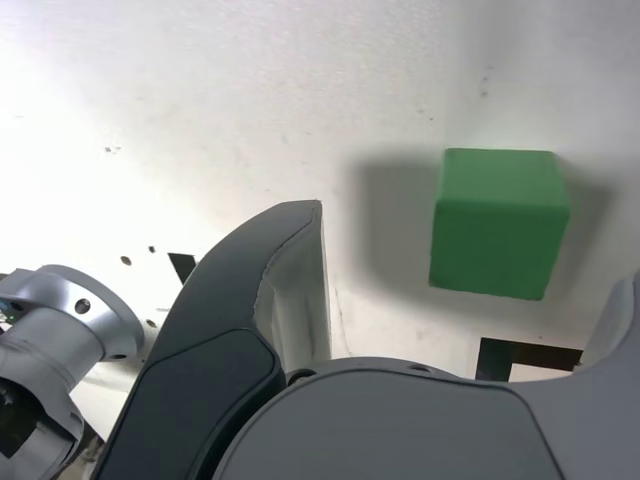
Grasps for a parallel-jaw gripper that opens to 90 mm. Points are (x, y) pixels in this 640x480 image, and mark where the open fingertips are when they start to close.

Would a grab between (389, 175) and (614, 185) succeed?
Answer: Yes

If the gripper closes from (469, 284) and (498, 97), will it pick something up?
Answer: Yes

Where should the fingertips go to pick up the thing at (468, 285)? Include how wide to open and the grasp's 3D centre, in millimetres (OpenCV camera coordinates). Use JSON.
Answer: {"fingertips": [[408, 200], [579, 211]], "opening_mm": 63, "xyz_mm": [69, -14, 155]}

